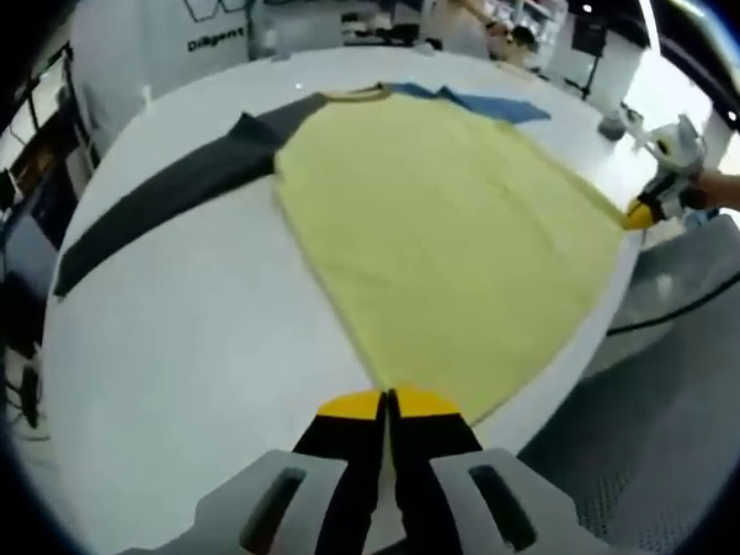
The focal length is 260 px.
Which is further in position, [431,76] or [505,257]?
[431,76]

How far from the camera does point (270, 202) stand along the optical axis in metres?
0.198

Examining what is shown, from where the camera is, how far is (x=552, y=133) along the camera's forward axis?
36.8 cm

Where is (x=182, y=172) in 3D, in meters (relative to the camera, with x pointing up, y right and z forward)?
(0.118, -0.216, 0.226)

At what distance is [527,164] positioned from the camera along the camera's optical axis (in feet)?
0.859

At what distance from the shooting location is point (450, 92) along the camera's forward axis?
1.189 ft

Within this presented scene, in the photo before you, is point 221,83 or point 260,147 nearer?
point 260,147

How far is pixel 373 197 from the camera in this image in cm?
20.1

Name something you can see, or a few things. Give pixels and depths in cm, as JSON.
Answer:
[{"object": "white table", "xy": [191, 347], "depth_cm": 13.0}, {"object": "yellow shirt", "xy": [440, 238], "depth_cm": 18.2}]

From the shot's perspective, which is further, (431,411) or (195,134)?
(195,134)

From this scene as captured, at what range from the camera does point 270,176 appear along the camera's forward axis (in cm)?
21.7

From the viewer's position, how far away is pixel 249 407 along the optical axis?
116mm

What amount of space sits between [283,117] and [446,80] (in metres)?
0.445

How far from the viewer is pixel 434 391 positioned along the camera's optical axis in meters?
0.125

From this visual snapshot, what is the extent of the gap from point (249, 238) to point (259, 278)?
3.8cm

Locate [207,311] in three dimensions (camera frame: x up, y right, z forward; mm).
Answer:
(-22, -104, 143)

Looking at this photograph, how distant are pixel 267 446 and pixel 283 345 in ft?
0.188

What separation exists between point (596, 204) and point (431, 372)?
12.48 inches
